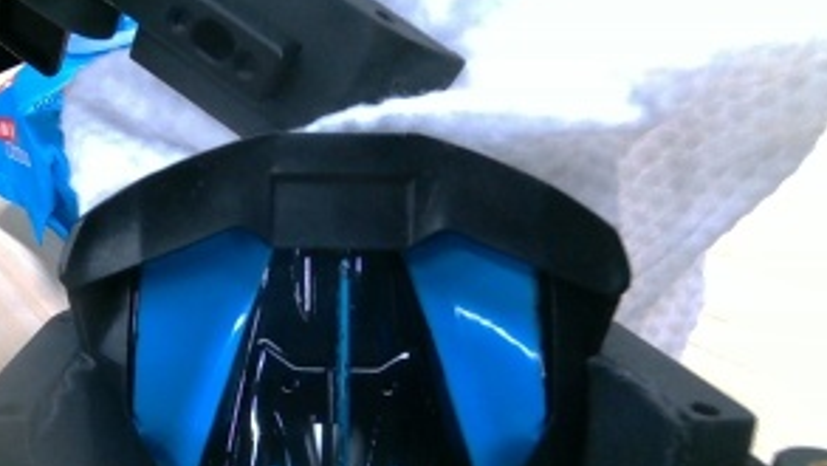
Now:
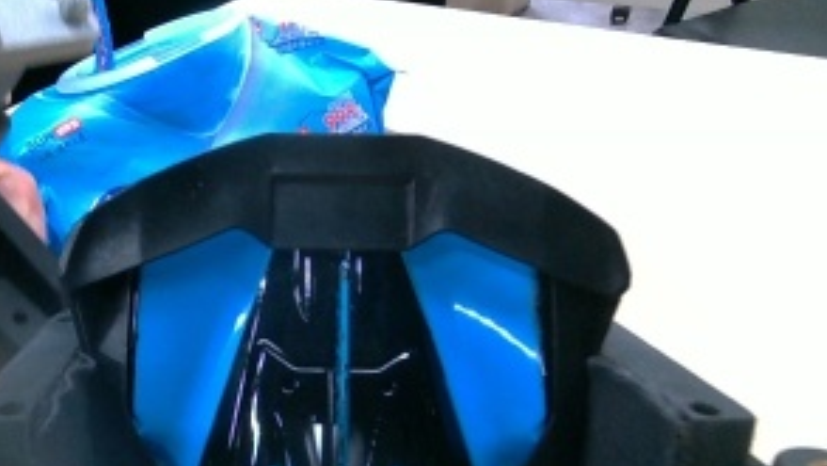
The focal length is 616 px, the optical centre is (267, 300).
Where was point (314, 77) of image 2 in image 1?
hidden
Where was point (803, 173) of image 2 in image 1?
[814, 167]
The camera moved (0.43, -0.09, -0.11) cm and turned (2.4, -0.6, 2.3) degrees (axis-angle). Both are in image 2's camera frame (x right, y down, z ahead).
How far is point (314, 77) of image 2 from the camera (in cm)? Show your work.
In image 1: hidden, so can't triangulate
Depth ≈ 32.0 cm
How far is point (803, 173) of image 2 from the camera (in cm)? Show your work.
In image 1: (814, 167)
Lens distortion: small
Without the rotation = (814, 167) rotated by (-2.4, 0.6, -2.3) degrees = (815, 171)
Parallax in x = 815 − 803 = 12 px
Pixels from centre = 815 − 267 = 548 px
Depth = (focal length × move right − pixels from centre × move ahead) ÷ parallax = (616 × 0.43 − 548 × (-0.11)) ÷ 12 = (264.88 − (-60.28)) ÷ 12 = 325.16 ÷ 12 = 27.1 cm
